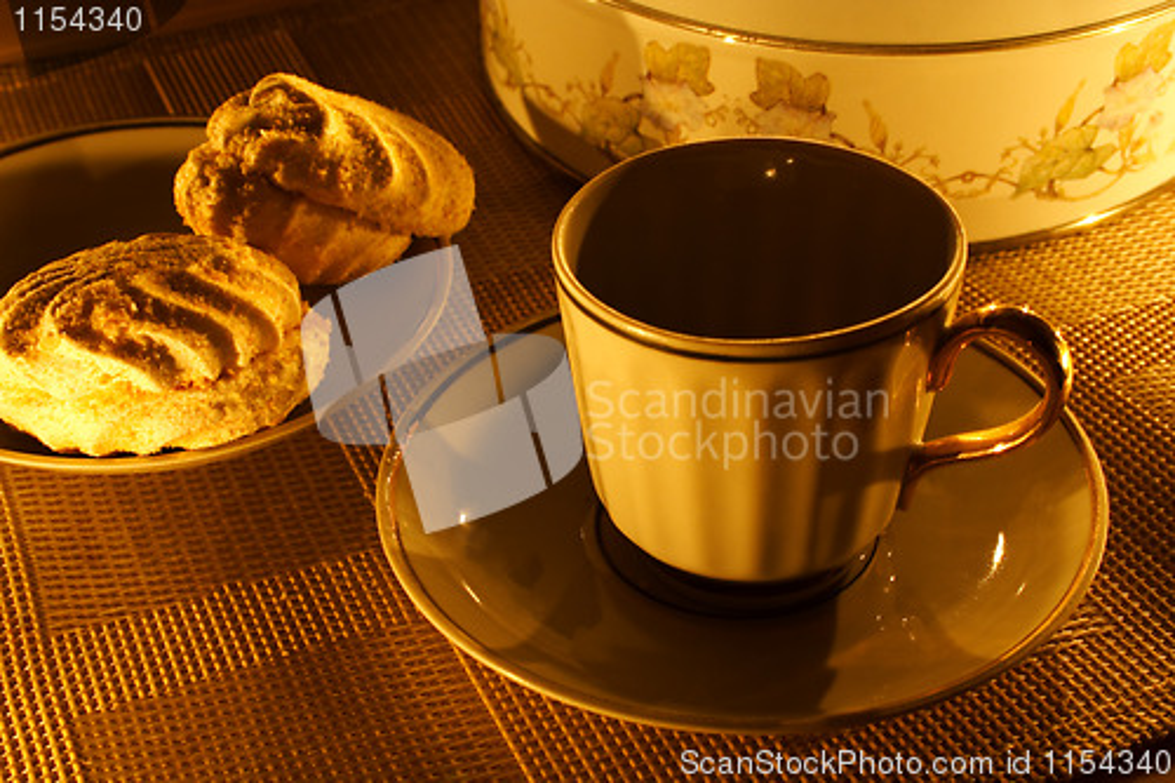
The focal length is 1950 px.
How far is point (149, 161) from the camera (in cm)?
52.6
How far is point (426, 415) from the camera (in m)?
0.431
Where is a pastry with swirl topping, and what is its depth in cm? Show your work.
Position in the image: (323, 179)
Edges: (184, 163), (473, 198)
Size in the image = √((473 − 184)² + (198 − 163)²) = 291 px
Real size ≈ 7.0 cm
Distance from the camera = focal length × real size ÷ size in the image = 1950 × 7.0 ÷ 291 = 46.9 cm
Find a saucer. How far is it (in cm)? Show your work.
Position in the image: (771, 661)
Edges: (426, 612), (1103, 549)
Size in the image = √((1103 − 426)² + (612 − 549)²) = 680 px
Real size ≈ 13.6 cm
Distance from the camera = focal length × real size ÷ size in the image = 1950 × 13.6 ÷ 680 = 39.0 cm
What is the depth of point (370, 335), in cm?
45.3
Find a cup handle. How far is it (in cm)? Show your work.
Position in the image: (1011, 429)
Edges: (905, 506), (1044, 320)
Size in the image = √((1044 − 905)² + (506 − 320)²) = 232 px
Real size ≈ 4.4 cm
Distance from the camera = focal length × real size ÷ size in the image = 1950 × 4.4 ÷ 232 = 37.0 cm
